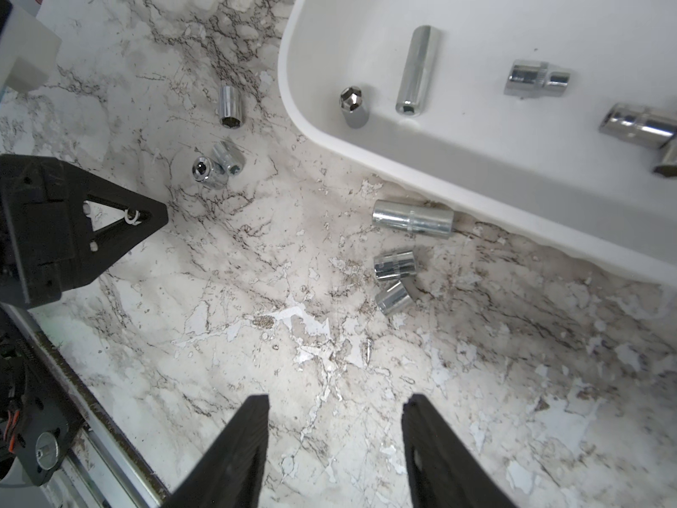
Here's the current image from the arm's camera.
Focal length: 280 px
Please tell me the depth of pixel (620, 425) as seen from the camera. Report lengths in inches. 6.0
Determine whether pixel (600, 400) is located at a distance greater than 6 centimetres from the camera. yes
